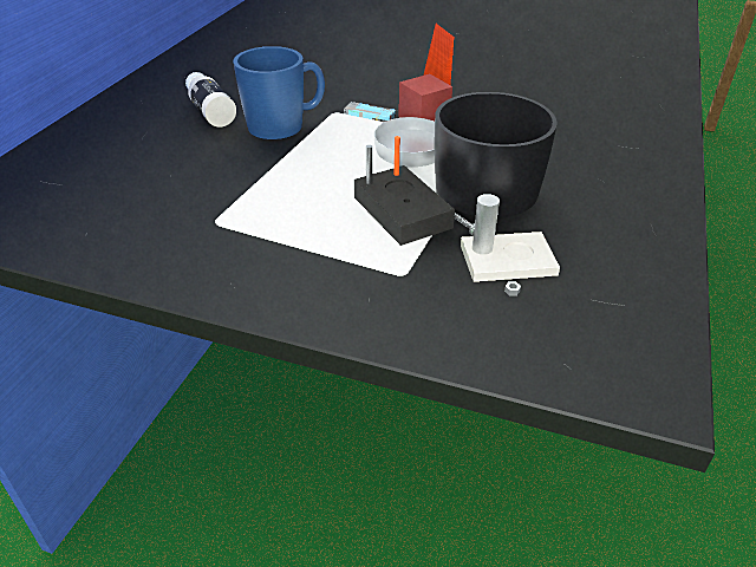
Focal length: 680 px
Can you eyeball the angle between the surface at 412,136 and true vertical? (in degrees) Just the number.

90

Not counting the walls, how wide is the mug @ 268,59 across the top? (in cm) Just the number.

7.6

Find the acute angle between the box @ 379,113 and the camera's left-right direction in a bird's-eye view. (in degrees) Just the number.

22

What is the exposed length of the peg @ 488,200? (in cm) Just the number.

5.8

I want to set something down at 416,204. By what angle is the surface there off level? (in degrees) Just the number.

0

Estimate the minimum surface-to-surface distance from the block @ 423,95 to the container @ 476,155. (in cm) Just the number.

9.5

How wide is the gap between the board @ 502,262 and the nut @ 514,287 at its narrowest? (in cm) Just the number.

1.2

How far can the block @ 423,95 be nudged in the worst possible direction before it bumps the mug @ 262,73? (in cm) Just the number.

9.9

